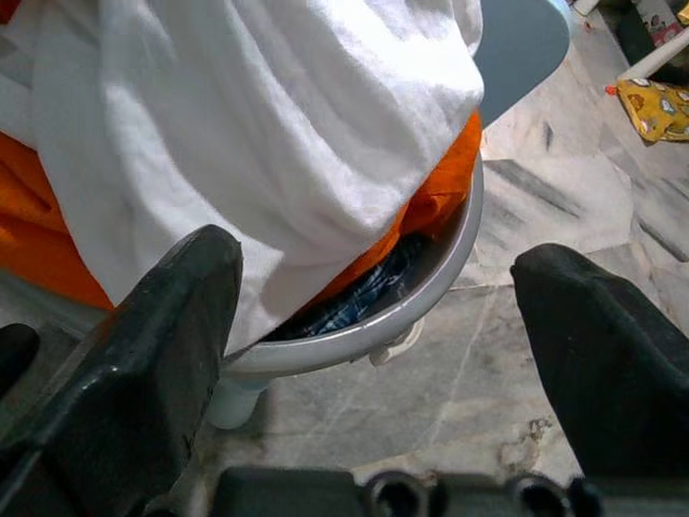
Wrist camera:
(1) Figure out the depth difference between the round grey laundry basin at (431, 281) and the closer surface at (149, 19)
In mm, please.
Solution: 123mm
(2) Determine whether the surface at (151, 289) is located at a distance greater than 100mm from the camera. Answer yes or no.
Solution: no
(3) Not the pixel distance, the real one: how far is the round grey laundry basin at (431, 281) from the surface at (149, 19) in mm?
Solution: 187mm
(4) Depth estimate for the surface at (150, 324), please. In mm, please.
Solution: 64mm
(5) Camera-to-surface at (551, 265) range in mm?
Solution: 90mm
